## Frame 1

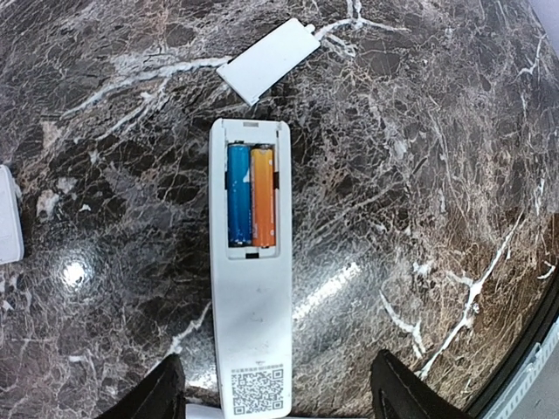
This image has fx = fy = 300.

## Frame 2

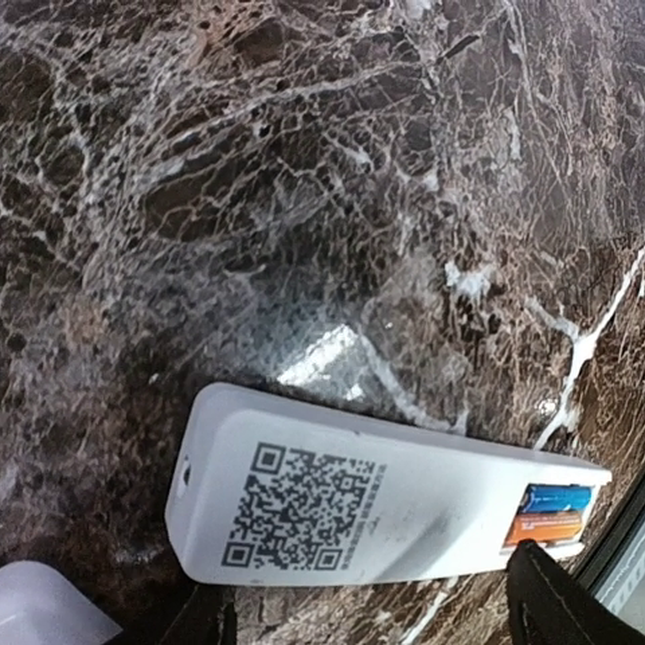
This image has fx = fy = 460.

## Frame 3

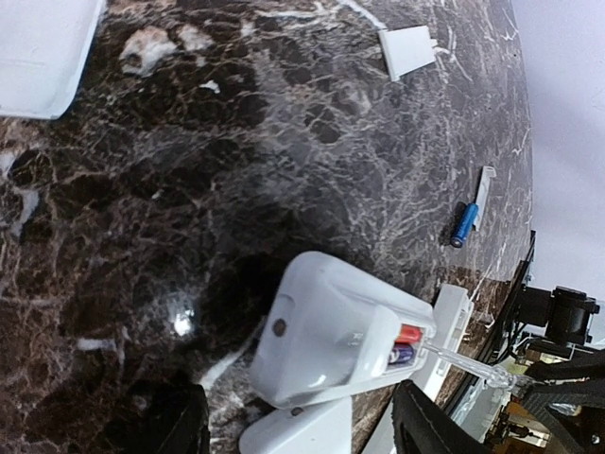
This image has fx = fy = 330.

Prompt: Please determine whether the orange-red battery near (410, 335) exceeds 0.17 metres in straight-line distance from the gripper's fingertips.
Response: nope

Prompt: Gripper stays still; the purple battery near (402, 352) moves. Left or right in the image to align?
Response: left

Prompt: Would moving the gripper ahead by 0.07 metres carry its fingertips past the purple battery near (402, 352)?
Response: yep

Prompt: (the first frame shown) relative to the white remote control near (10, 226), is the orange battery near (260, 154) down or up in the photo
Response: up

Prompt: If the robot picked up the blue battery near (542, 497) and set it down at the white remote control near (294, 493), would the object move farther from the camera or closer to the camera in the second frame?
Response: closer

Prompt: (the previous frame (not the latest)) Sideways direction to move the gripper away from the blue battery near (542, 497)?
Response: left

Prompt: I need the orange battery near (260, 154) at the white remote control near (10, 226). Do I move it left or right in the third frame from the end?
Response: left

